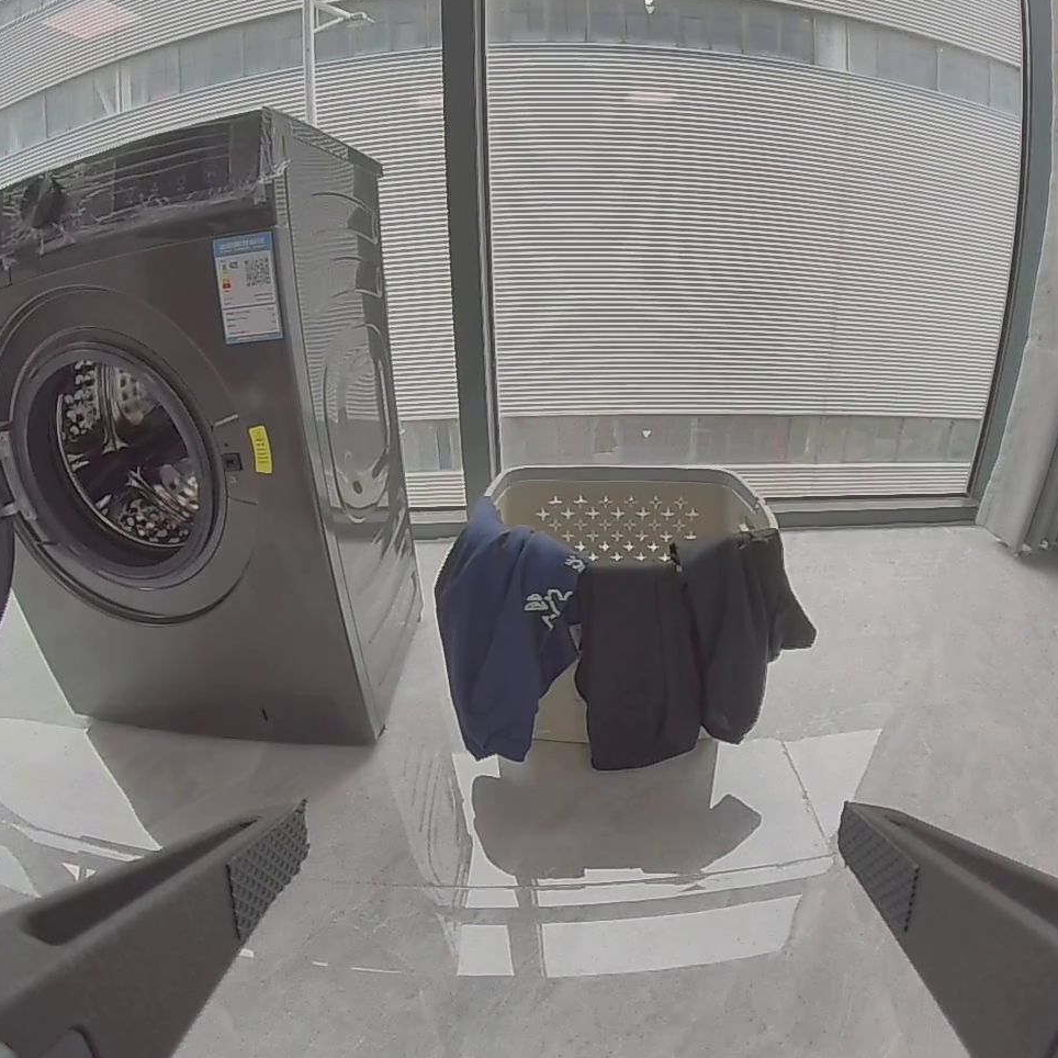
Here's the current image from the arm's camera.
the blue shirt depth estimate = 66.2 cm
pixel of the laundry basket = (637, 513)
